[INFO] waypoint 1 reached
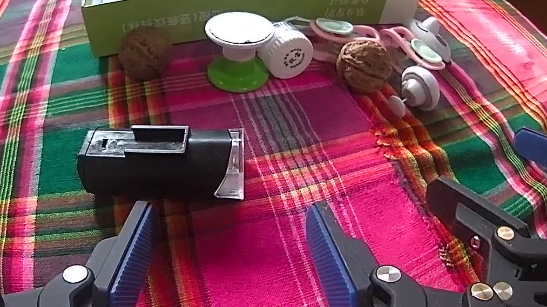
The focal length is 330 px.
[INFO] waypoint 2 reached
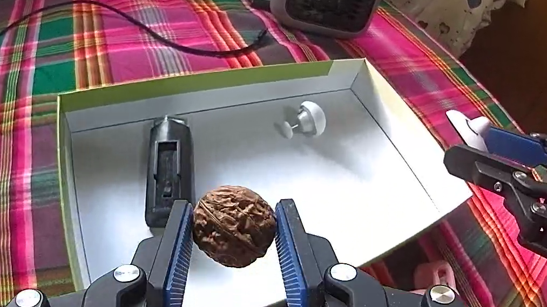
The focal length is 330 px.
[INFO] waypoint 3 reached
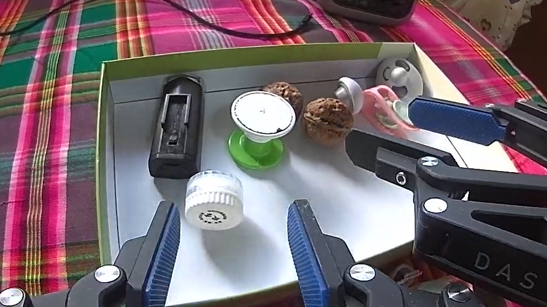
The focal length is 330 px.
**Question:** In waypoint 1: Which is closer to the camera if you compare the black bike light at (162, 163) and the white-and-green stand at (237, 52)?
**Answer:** the black bike light

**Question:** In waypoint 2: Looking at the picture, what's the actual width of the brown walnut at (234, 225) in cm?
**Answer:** 2.9 centimetres

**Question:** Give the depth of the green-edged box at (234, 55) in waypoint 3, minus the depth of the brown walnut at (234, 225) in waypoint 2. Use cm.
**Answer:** 10.5 centimetres

